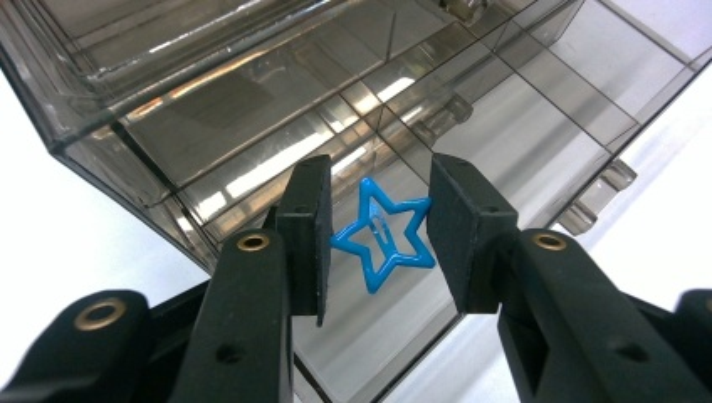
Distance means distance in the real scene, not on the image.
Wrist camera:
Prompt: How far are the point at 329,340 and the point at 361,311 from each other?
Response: 1.8 cm

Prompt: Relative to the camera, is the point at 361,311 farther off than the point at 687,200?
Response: No

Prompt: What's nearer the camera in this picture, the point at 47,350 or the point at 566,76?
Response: The point at 47,350

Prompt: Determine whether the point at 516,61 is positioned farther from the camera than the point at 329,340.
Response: Yes

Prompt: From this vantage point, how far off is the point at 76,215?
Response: 16.8 cm

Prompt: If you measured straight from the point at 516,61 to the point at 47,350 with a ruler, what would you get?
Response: 24.2 cm

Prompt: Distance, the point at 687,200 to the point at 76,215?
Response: 30.0 cm

